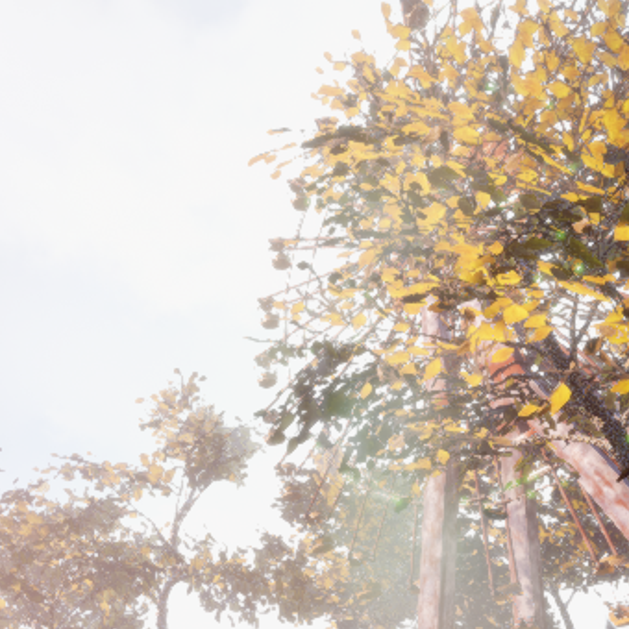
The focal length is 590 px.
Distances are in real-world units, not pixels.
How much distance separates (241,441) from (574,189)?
5439cm

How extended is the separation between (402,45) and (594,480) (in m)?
17.2

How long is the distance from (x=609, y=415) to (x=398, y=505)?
637 cm

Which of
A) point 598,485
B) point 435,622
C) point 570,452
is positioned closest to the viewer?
point 598,485

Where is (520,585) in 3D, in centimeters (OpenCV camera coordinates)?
(1042, 1385, 2844)

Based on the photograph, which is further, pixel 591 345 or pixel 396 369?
pixel 396 369

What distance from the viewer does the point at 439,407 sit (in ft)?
60.6

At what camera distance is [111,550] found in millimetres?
42035

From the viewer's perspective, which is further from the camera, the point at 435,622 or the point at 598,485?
the point at 435,622

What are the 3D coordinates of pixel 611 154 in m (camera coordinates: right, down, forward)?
(7.10, -3.66, 15.08)

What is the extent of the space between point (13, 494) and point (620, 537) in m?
51.2

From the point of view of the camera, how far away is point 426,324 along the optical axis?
33483 millimetres

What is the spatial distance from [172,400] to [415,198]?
51.0 meters

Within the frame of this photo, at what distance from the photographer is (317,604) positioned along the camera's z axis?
197ft

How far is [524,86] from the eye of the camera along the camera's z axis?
12.7 m

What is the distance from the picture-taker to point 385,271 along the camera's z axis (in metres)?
13.8

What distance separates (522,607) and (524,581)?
1.36 meters

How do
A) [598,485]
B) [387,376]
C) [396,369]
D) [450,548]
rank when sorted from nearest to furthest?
1. [396,369]
2. [387,376]
3. [598,485]
4. [450,548]

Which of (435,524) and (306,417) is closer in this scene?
(306,417)

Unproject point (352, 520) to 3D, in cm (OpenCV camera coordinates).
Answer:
(415, 2302, 6245)

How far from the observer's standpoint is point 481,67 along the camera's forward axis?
1877 centimetres

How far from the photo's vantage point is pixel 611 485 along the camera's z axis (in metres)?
21.5

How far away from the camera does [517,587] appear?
2743cm
